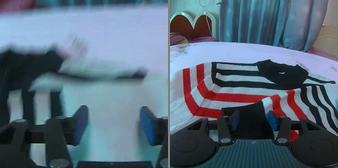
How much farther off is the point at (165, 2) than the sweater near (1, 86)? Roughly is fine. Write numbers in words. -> eight hundred seventy-three millimetres
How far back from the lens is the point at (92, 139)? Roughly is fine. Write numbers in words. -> one hundred seventy-eight millimetres
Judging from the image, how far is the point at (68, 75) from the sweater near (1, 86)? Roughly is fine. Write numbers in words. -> one hundred five millimetres
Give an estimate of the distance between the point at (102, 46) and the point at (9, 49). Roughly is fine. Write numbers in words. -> one hundred seventy-two millimetres
